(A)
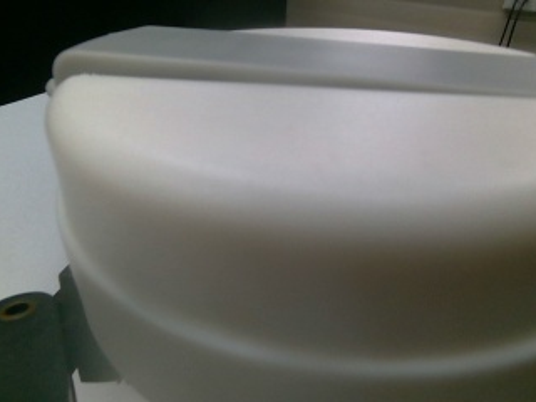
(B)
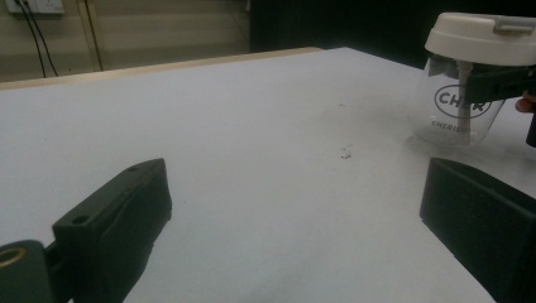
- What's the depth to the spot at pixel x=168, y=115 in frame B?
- Roughly 12.3 in.
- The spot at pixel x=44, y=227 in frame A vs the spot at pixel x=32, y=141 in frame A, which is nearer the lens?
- The spot at pixel x=44, y=227 in frame A, it seems.
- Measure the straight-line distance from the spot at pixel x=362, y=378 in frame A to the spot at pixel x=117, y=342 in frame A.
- Somewhere around 1.8 in.
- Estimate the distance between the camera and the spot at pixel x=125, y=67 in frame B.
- Somewhere near 55.8 in.
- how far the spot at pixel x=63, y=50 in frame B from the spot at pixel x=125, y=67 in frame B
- Somewhere around 10.8 in.
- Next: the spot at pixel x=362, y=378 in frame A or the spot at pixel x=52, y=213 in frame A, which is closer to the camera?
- The spot at pixel x=362, y=378 in frame A is closer to the camera.
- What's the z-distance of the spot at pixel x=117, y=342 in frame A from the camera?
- Around 2.7 in.
